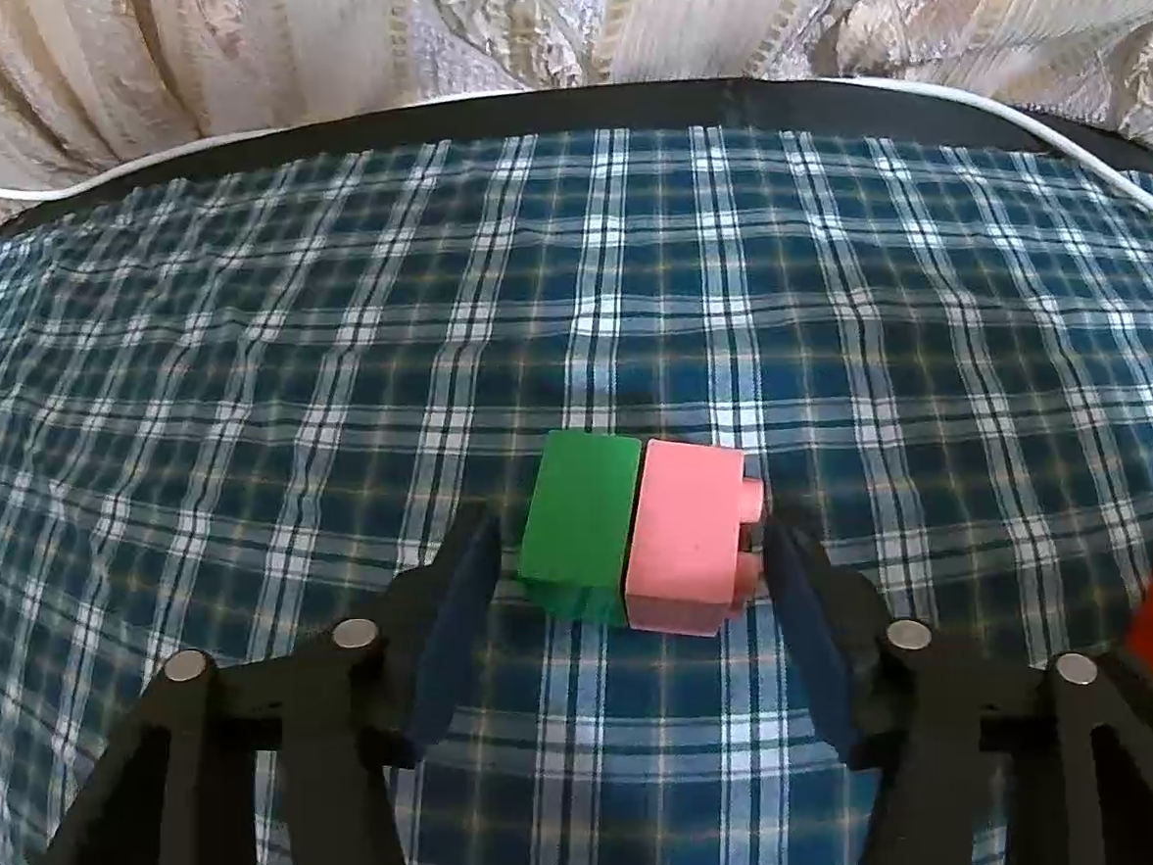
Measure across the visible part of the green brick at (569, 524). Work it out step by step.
Physical size ≈ 1.9 cm
Edge pixels: (526, 520), (629, 531)
Apparent size = √((629 - 526)² + (531 - 520)²) = 104 px
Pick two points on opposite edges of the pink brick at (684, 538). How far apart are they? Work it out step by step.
Physical size ≈ 1.9 cm
Edge pixels: (633, 532), (738, 545)
Apparent size = √((738 - 633)² + (545 - 532)²) = 106 px
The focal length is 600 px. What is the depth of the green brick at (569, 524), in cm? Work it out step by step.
Distance = focal length × physical size / apparent size = 600 × 1.9 / 104 = 11.0 cm
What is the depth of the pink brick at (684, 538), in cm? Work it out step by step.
Distance = focal length × physical size / apparent size = 600 × 1.9 / 106 = 10.8 cm
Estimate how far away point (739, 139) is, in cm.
23.1
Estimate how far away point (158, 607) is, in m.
0.120
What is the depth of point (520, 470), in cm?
14.7
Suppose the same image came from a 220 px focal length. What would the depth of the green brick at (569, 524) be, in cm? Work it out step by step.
Distance = focal length × physical size / apparent size = 220 × 1.9 / 104 = 4.0 cm
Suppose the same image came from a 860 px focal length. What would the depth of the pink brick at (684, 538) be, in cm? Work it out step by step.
Distance = focal length × physical size / apparent size = 860 × 1.9 / 106 = 15.4 cm
